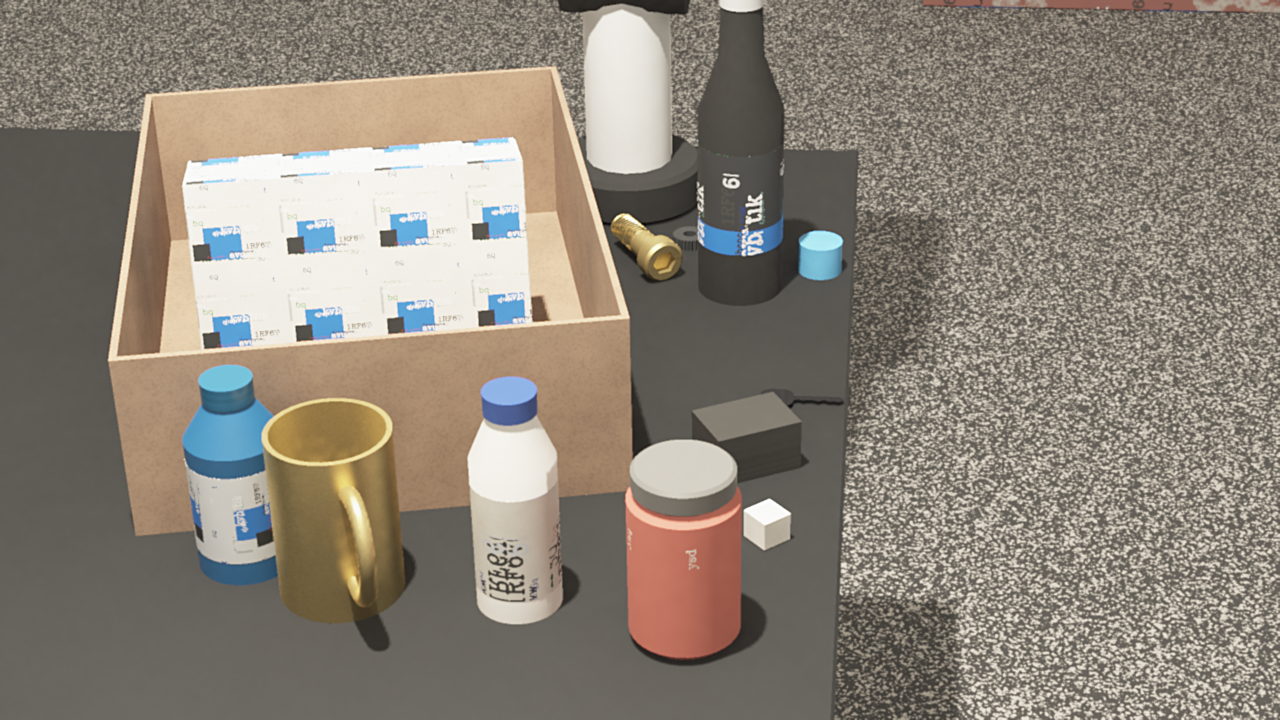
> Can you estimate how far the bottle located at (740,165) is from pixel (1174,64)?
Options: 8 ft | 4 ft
8 ft
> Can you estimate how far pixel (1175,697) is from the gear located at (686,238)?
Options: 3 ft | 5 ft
3 ft
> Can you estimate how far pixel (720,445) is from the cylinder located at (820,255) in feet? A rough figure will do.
1 ft
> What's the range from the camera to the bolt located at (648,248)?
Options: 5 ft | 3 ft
5 ft
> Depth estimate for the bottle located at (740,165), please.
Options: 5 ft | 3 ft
5 ft
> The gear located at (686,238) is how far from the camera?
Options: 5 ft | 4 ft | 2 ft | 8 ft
5 ft
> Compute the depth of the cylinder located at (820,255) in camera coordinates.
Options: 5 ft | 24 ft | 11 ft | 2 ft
5 ft
